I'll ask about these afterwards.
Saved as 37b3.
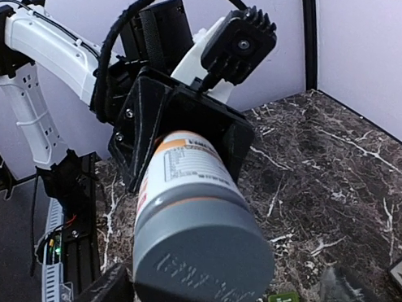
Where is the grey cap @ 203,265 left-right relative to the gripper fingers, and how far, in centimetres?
left by 0.8 cm
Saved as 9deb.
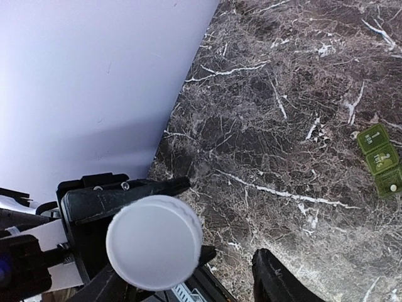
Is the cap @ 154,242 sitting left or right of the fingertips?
left
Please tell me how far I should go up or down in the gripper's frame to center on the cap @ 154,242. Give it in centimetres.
up by 3.8 cm
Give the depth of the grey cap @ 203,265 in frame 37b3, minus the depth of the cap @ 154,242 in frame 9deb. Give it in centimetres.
2.6 cm
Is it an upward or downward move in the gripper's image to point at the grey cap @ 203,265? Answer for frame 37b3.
up
